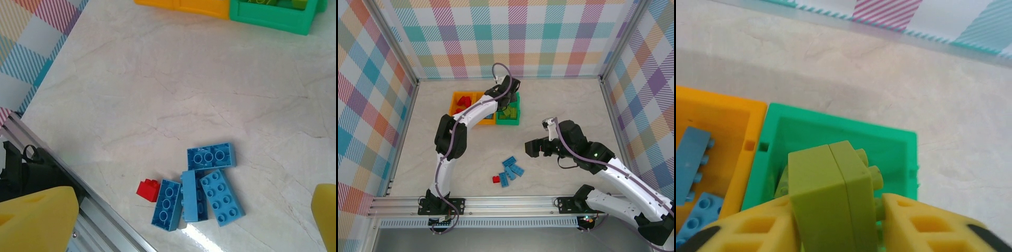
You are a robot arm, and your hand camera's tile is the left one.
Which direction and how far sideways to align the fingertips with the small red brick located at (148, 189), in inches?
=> 2.4 left
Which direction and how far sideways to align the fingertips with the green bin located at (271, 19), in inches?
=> 4.3 right
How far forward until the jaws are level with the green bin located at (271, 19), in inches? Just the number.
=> 11.1
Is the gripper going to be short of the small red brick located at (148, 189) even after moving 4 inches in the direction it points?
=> Yes
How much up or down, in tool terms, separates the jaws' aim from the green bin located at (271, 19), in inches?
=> 1.6 up
